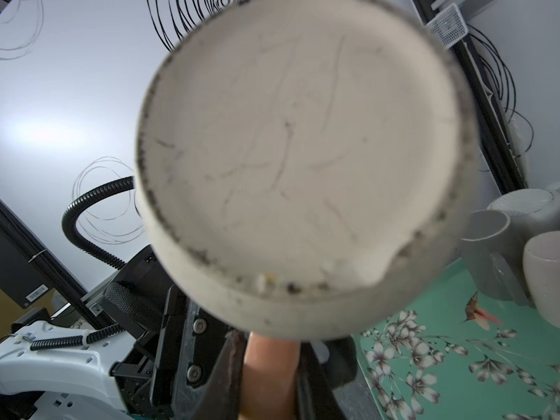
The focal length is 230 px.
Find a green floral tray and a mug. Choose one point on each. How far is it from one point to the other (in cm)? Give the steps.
Green floral tray: pixel (440, 368), depth ≈ 35.1 cm
Mug: pixel (492, 242), depth ≈ 33.8 cm
Offset in the image plane ≈ 18.9 cm
Depth offset = 35.1 - 33.8 = 1.3 cm
Straight-line distance = √(offset in the image plane² + depth offset²) = √(18.9² + 1.3²) = 18.9 cm
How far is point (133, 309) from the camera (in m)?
0.20
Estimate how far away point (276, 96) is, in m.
0.05
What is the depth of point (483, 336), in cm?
34.9
